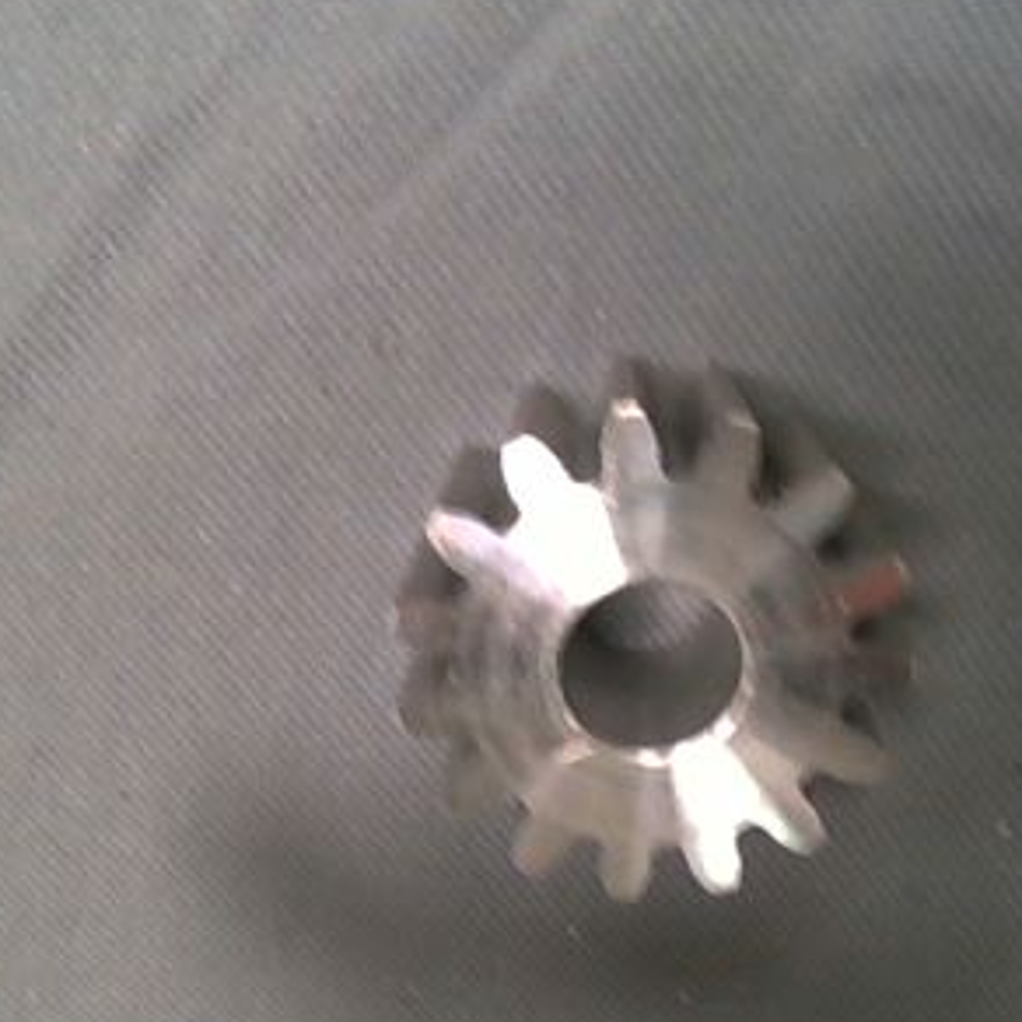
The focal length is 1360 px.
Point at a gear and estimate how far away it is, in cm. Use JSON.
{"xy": [642, 659], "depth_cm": 11.7}
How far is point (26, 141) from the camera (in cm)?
11.9
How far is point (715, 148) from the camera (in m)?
0.117
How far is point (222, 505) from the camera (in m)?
0.130
